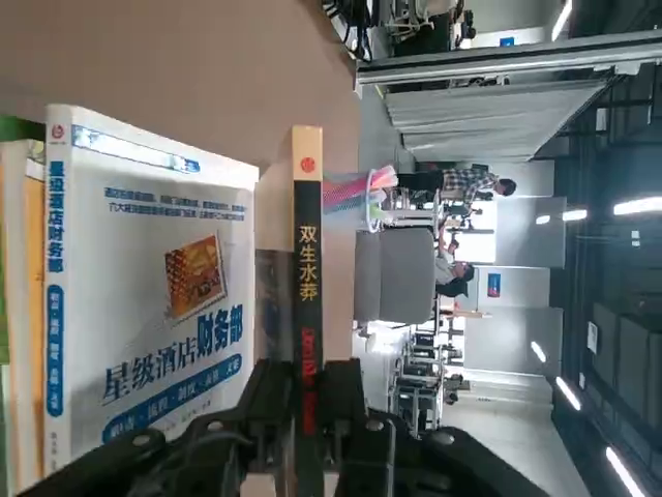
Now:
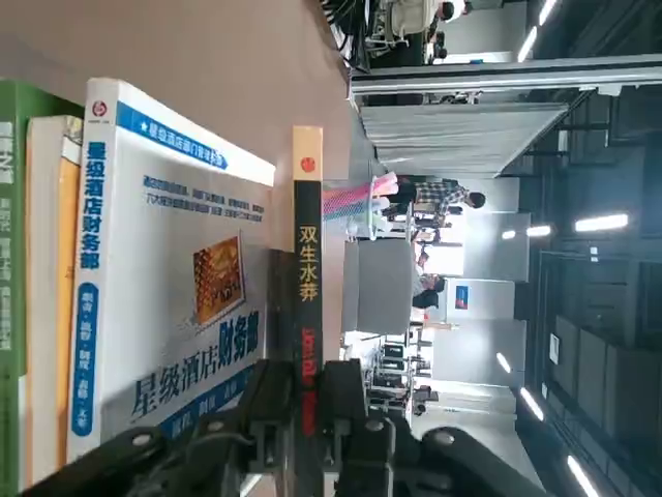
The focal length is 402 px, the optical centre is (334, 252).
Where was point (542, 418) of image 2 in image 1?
[579, 408]
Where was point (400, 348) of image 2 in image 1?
[431, 336]
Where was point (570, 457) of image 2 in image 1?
[609, 448]
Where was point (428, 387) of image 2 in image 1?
[460, 376]
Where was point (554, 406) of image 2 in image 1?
[593, 396]
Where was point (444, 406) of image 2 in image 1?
[477, 395]
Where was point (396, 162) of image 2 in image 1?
[423, 148]
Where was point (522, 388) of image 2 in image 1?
[558, 378]
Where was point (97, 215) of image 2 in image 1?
[60, 225]
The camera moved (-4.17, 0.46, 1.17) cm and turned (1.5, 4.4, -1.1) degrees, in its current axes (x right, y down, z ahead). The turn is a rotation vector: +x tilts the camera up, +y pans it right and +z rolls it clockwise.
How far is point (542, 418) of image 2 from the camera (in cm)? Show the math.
Same point in image 1: (579, 408)
Lens distortion: small
Without the rotation = (579, 408) rotated by (-1.5, -4.4, 1.1) degrees = (538, 418)
Disparity in x = 538 - 542 = -4 px, too small to triangulate
Depth ≈ 563.5 cm
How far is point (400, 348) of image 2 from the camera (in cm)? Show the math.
Same point in image 1: (431, 336)
Lens distortion: small
Without the rotation = (431, 336) rotated by (-1.5, -4.4, 1.1) degrees = (398, 347)
Disparity in x = 398 - 400 = -2 px, too small to triangulate
Depth ≈ 647.2 cm
